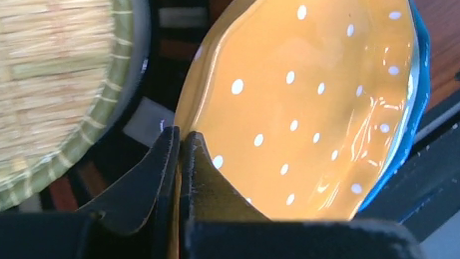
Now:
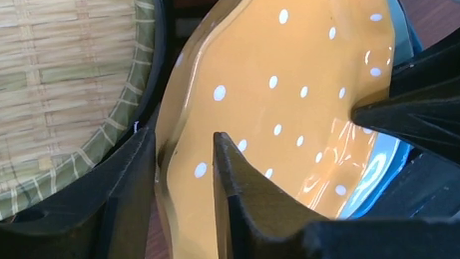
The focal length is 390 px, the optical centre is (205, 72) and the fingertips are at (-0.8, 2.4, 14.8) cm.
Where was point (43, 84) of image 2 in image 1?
[14, 81]
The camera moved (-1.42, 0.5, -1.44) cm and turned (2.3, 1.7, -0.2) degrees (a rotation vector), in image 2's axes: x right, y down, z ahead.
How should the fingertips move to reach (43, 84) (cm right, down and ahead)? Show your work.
In image 1: (14, 81)
Lens distortion: small
Corrected for the turn = (14, 81) rotated by (-2.3, -1.7, 0.2) degrees = (-1, 96)
Parallax in x = -1 - 43 = -44 px
Pixels from centre = -1 - 205 = -206 px
Depth = (focal length * move right - pixels from centre * move ahead) / parallax = (390 * (-1.42) - (-206) * (-1.44)) / (-44) = (-553.8 - 296.64) / (-44) = -850.44 / (-44) = 19.3 cm
Right of the camera = (x - centre x) * depth / focal length = (43 - 205) * 19.3 / 390 = -8.0 cm
Down from the camera = (y - centre y) * depth / focal length = (84 - 72) * 19.3 / 390 = 0.6 cm
From the fingertips = (right, down, depth) - fingertips = (-8.0, 0.6, 19.3) - (-0.8, 2.4, 14.8) = (-7.2, -1.8, 4.5) cm
Between the fingers? no
